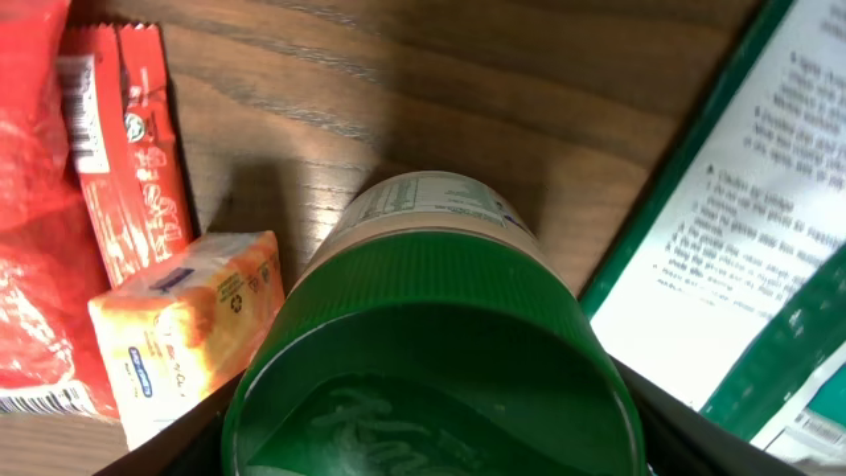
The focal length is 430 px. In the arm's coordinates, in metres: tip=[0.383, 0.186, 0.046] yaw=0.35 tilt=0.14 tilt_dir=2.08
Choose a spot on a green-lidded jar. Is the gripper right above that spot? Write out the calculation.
Green-lidded jar: at (430, 351)
Where the gripper would land: (423, 291)
Offset right in the picture: about 0.003 m
Offset up in the picture: about 0.028 m (as if seen from straight overhead; perspective puts the point's pixel below the landing spot)
Picture right, in the arm's axes = (cos(yaw), sin(yaw)) = (cos(0.35), sin(0.35)) = (0.939, 0.343)
Picture up, in the arm's axes = (-sin(yaw), cos(yaw)) = (-0.343, 0.939)
Move = offset right * picture right + offset up * picture up = 0.003 * (0.939, 0.343) + 0.028 * (-0.343, 0.939) = (-0.007, 0.027) m
Goal = tip + move = (0.383, 0.186) + (-0.007, 0.027) = (0.376, 0.213) m
Distance to move = sqrt((-0.007)^2 + 0.027^2) = 0.028 m
Lined up (within 0.02 m)? 0.028 >= 0.02, so no
